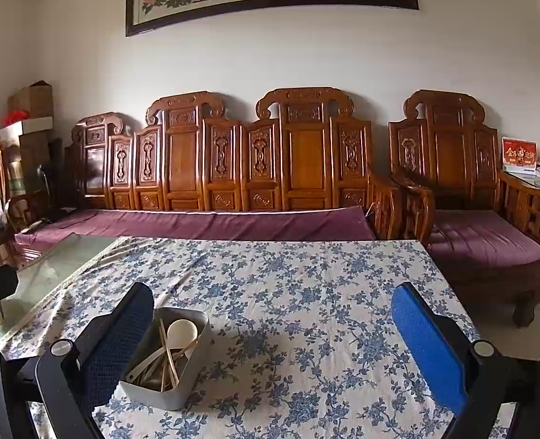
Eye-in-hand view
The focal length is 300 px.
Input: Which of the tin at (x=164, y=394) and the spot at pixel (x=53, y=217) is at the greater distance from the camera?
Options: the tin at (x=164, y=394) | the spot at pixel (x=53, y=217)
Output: the spot at pixel (x=53, y=217)
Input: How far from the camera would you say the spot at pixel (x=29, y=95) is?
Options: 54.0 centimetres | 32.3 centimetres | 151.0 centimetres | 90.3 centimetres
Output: 151.0 centimetres
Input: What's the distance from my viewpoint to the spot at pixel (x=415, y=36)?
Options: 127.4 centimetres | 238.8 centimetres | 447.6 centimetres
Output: 127.4 centimetres
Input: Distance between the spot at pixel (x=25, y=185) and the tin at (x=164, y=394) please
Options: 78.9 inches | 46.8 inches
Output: 78.9 inches
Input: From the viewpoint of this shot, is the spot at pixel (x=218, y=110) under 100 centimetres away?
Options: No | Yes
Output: No
